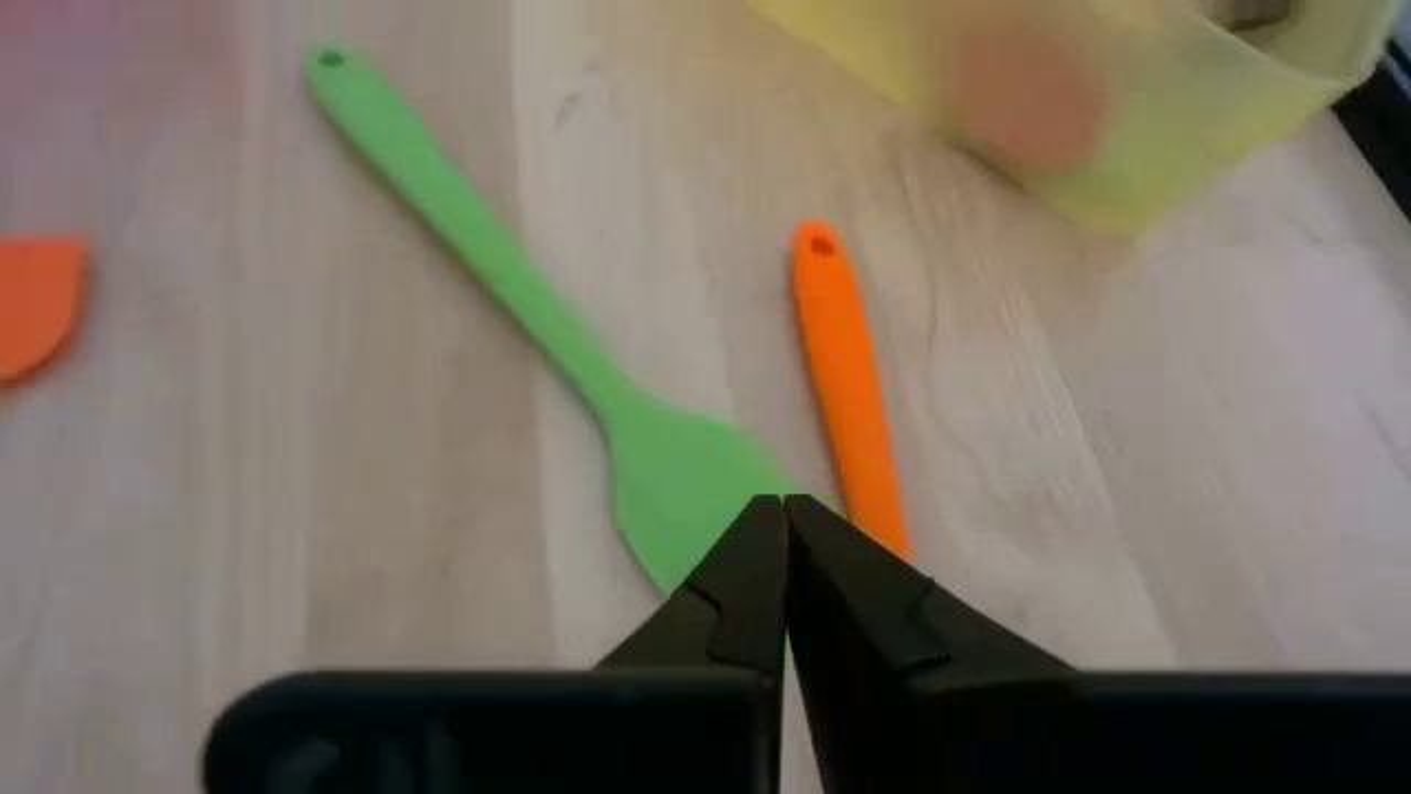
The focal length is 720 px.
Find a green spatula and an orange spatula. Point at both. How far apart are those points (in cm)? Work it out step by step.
Green spatula: pixel (552, 353), depth ≈ 16.7 cm
Orange spatula: pixel (847, 393), depth ≈ 17.3 cm
Difference across the image ≈ 7.1 cm
Depth difference = 17.3 - 16.7 = 0.6 cm
Total distance = √(difference across the image² + depth difference²) = √(7.1² + 0.6²) = 7.1 cm
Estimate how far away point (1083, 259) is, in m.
0.21
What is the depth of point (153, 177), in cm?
17.1
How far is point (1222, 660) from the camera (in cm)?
16.5
